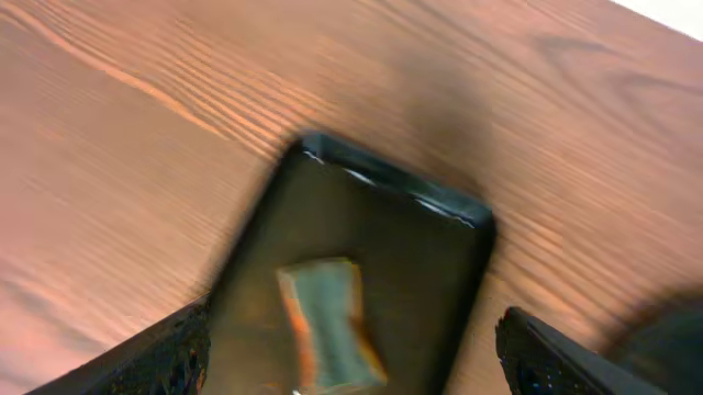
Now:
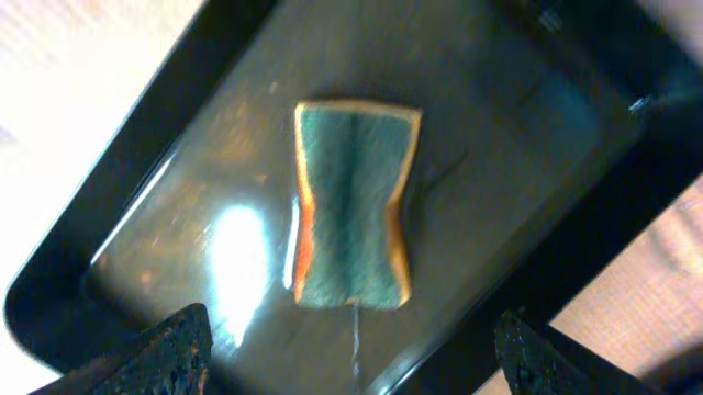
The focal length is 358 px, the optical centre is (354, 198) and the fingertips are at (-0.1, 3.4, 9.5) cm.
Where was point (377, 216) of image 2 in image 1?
[341, 324]
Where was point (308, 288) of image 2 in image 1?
[314, 386]
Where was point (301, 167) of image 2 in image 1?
[290, 307]
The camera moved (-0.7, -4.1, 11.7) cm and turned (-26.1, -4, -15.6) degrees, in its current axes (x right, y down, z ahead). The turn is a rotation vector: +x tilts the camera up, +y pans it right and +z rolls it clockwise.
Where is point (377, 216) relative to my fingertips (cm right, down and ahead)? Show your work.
Match in image 1: (341, 324)
Lens distortion: small
With the camera's turn undone = (341, 324) rotated by (26.1, 4, 15.6) degrees = (356, 153)
Parallax in y = 153 - 216 = -63 px
Pixels from centre = 153 - 198 = -45 px
Depth = (focal length × move down - pixels from centre × move ahead) / parallax = (358 × (-4.1) - (-45) × 11.7) / (-63) = (-1467.8 - (-526.5)) / (-63) = -941.3 / (-63) = 14.9 cm
Right of the camera = (x - centre x) × depth / focal length = (377 - 354) × 14.9 / 358 = 1.0 cm
Down from the camera = (y - centre y) × depth / focal length = (216 - 198) × 14.9 / 358 = 0.7 cm
Offset = (right, down, depth) - fingertips = (1.0, 0.7, 14.9) - (-0.1, 3.4, 9.5) = (1.1, -2.7, 5.4) cm
Between the fingers? no
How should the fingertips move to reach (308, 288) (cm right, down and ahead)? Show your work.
Match in image 1: (314, 386)
Lens distortion: small
With the camera's turn undone = (314, 386) rotated by (26.1, 4, 15.6) degrees = (320, 197)
Parallax in y = 197 - 288 = -91 px
Pixels from centre = 197 - 198 = -1 px
Depth = (focal length × move down - pixels from centre × move ahead) / parallax = (358 × (-4.1) - (-1) × 11.7) / (-91) = (-1467.8 - (-11.7)) / (-91) = -1456.1 / (-91) = 16.0 cm
Right of the camera = (x - centre x) × depth / focal length = (308 - 354) × 16.0 / 358 = -2.1 cm
Down from the camera = (y - centre y) × depth / focal length = (288 - 198) × 16.0 / 358 = 4.0 cm
Offset = (right, down, depth) - fingertips = (-2.1, 4.0, 16.0) - (-0.1, 3.4, 9.5) = (-2.0, 0.6, 6.5) cm
Between the fingers? no
